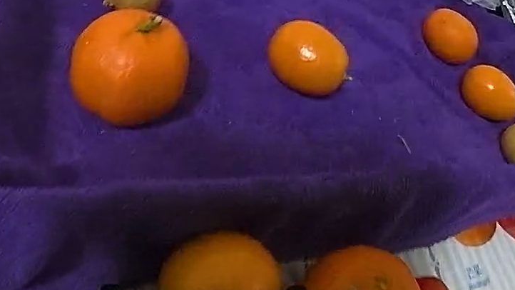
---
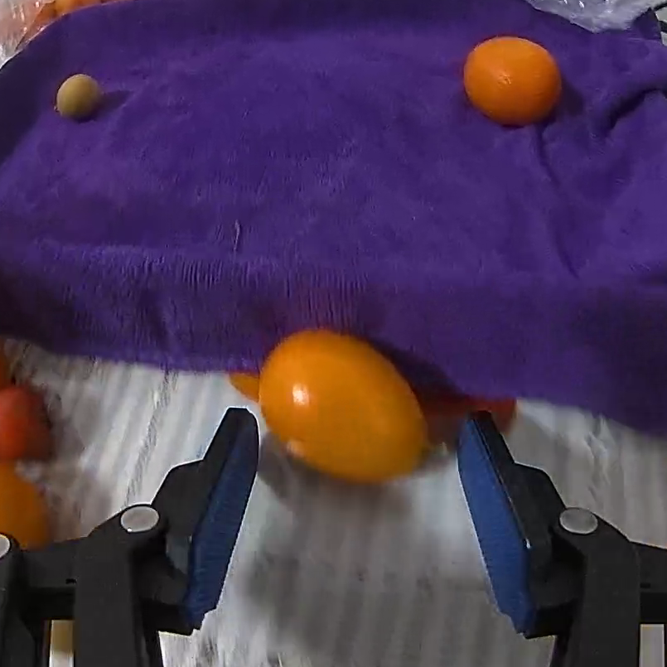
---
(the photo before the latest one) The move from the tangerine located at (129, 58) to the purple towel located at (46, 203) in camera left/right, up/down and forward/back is 1 cm to the left, 4 cm down and 4 cm back.
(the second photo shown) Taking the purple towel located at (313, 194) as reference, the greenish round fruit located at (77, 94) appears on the left side in the photo.
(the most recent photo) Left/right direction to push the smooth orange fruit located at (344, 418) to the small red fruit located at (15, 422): left.
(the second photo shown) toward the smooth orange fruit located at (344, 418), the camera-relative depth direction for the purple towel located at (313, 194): closer
